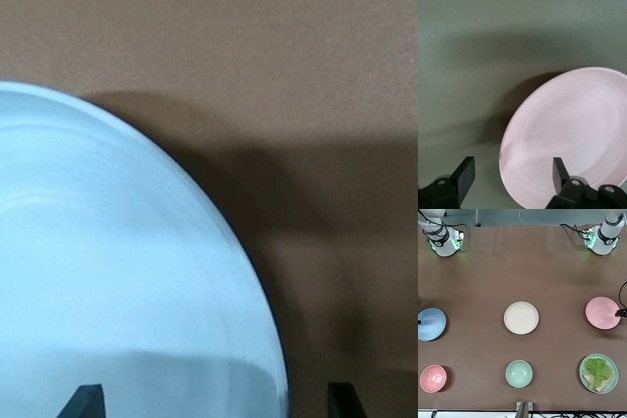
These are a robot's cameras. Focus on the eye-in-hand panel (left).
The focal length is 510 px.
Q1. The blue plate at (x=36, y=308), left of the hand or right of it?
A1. Hmm, left.

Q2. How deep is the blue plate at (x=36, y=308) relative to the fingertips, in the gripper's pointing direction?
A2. About 42 mm.

